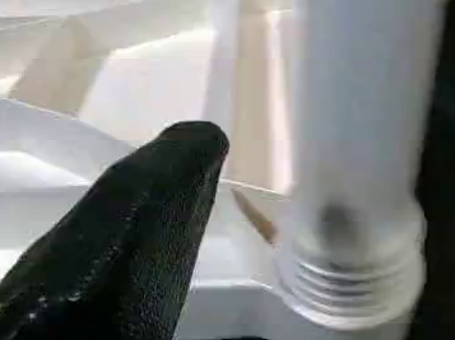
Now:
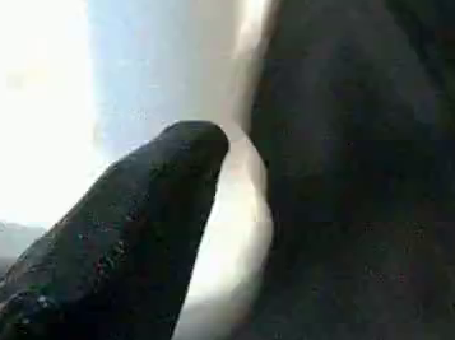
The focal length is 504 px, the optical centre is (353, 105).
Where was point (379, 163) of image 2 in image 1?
out of view
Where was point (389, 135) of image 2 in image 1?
out of view
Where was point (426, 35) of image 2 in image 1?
[449, 66]
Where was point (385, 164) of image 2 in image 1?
out of view
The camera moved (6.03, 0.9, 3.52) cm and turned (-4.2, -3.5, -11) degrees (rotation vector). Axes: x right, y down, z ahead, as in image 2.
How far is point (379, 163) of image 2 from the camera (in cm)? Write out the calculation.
Same point in image 1: out of view, so can't triangulate
Depth ~ 26.2 cm
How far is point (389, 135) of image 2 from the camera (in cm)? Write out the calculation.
Same point in image 1: out of view, so can't triangulate
Depth ~ 28.1 cm
